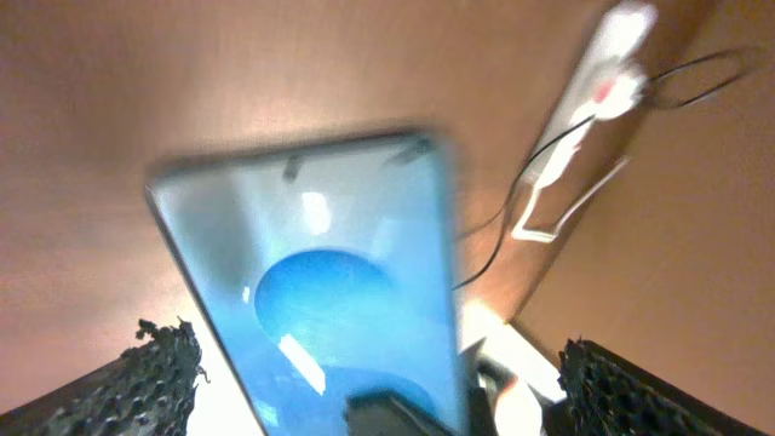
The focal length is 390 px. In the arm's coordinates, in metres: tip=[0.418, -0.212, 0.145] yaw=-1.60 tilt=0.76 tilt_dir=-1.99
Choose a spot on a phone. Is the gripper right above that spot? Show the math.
Phone: at (356, 292)
Where the gripper would land: (338, 309)
Offset right in the picture ≈ 0.005 m
Offset up in the picture ≈ 0.004 m
Picture right, in the arm's axes = (cos(yaw), sin(yaw)) = (cos(-1.60), sin(-1.60)) = (-0.029, -1.000)
Picture up, in the arm's axes = (-sin(yaw), cos(yaw)) = (1.000, -0.029)
Move = offset right * picture right + offset up * picture up = 0.005 * (-0.029, -1.000) + 0.004 * (1.000, -0.029) = (0.004, -0.005) m
Target = tip + move = (0.418, -0.212) + (0.004, -0.005) = (0.422, -0.217) m
Length of the move = sqrt(0.004^2 + (-0.005)^2) = 0.006 m
Lined up (within 0.02 m)? 0.006 < 0.02, so yes
